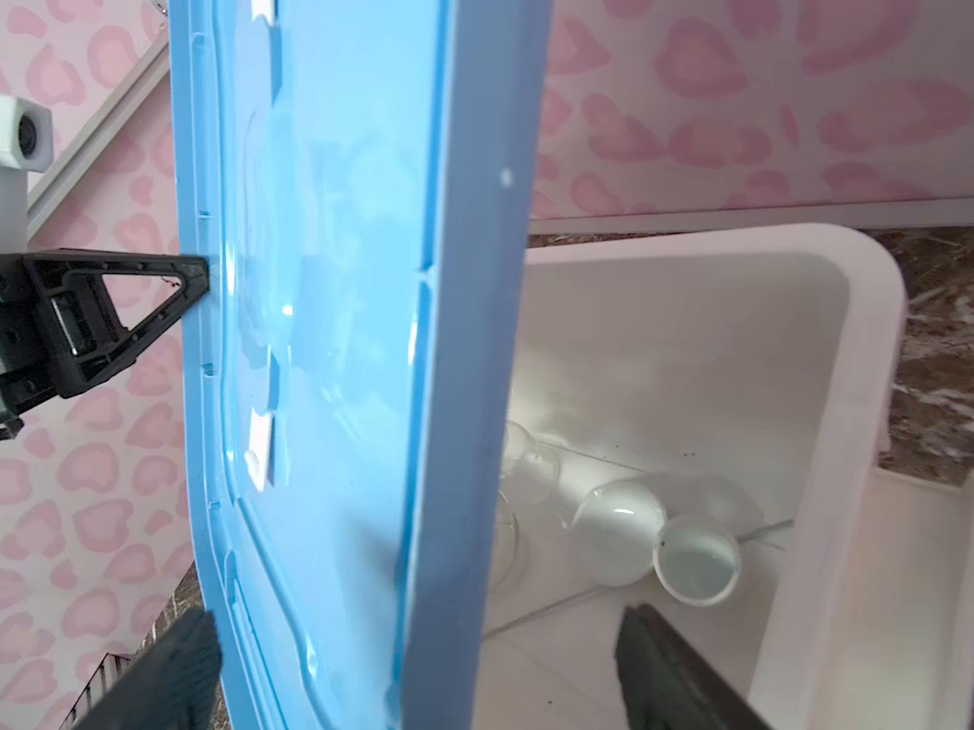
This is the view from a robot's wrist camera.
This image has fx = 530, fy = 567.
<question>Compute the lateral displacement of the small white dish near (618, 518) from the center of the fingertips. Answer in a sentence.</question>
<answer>My estimate is 140 mm right.</answer>
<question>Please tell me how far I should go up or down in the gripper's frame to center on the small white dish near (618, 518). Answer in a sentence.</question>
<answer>Go 172 mm down.</answer>
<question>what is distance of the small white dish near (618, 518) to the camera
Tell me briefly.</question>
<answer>Somewhere near 350 mm.</answer>
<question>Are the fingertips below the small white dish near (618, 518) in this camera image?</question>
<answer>Yes.</answer>
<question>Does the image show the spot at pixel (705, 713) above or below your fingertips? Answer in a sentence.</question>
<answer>The spot at pixel (705, 713) appears below the fingertips in the image.</answer>
